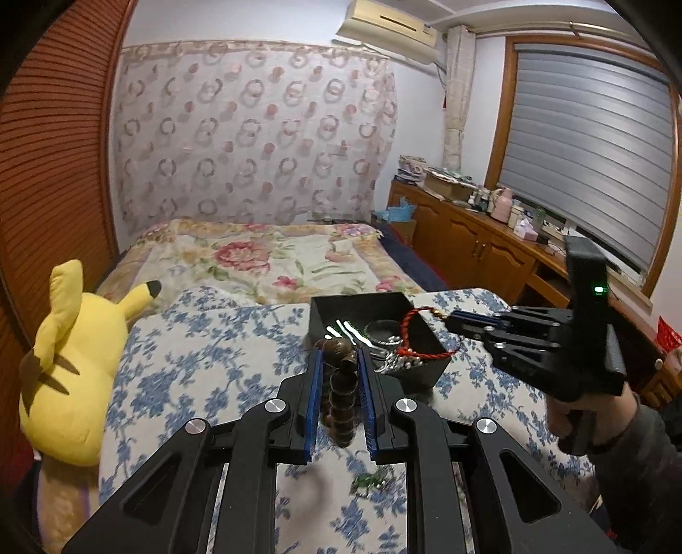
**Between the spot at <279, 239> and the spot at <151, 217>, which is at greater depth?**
The spot at <151, 217> is more distant.

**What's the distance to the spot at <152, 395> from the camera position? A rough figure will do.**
Estimated at 0.2 m.

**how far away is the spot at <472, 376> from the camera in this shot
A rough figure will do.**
0.3 m.

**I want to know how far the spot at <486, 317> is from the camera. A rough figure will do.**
0.2 m from the camera.

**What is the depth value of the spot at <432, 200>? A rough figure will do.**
Approximately 1.8 m.

